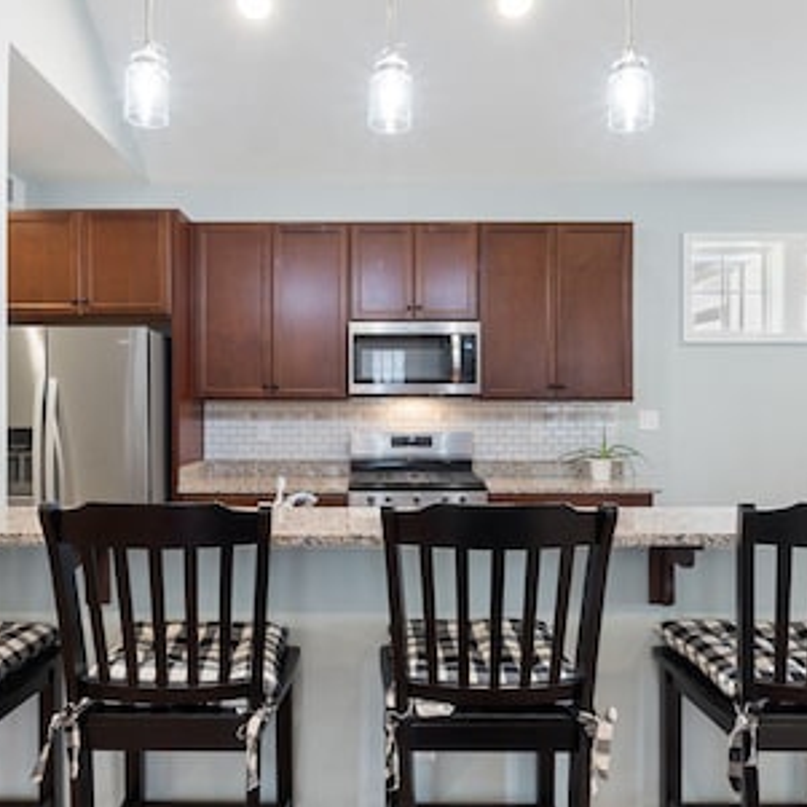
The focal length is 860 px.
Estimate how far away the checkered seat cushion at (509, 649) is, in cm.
187.6
